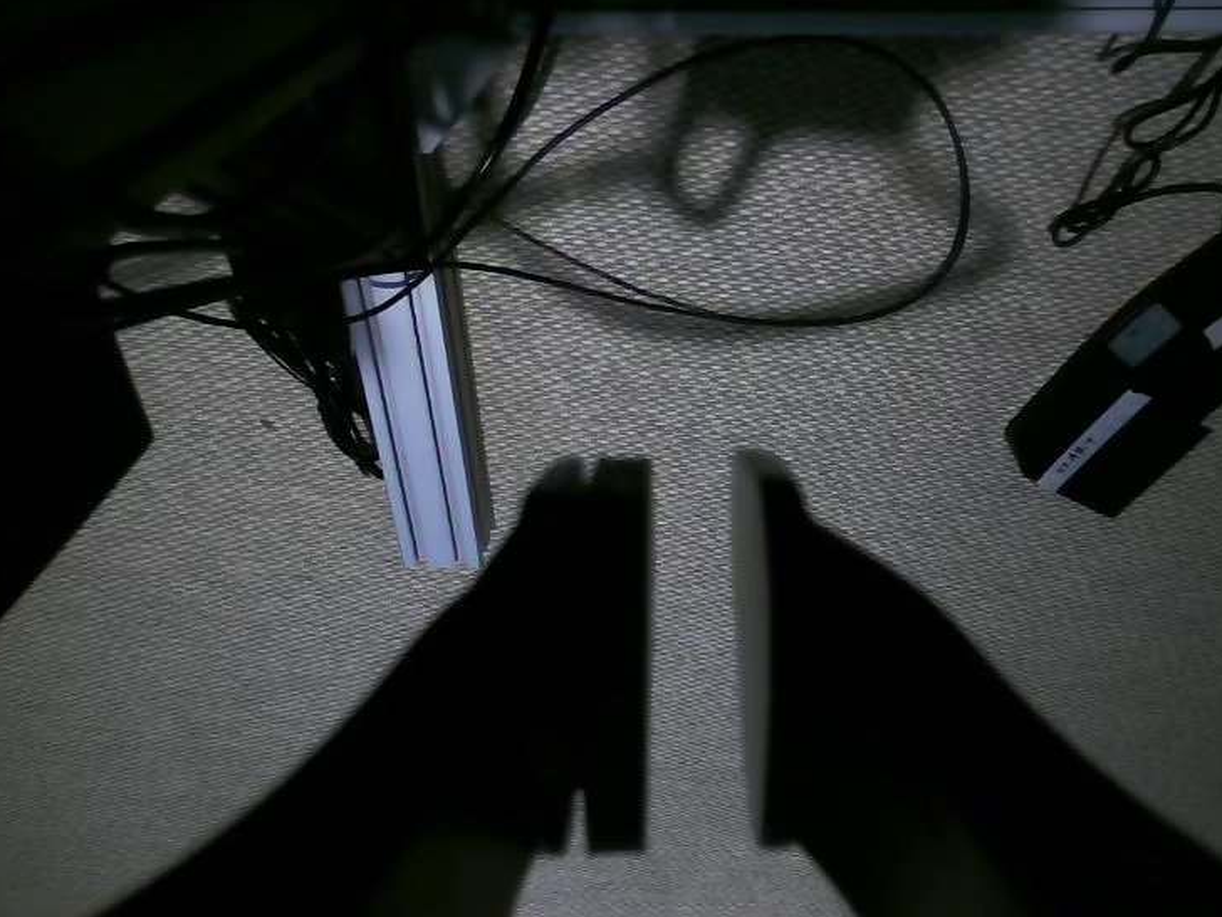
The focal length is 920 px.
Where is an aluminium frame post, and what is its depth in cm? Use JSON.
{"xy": [428, 424], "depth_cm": 68.6}
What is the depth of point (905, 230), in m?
0.603
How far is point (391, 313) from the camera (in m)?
0.623
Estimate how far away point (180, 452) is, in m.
0.741
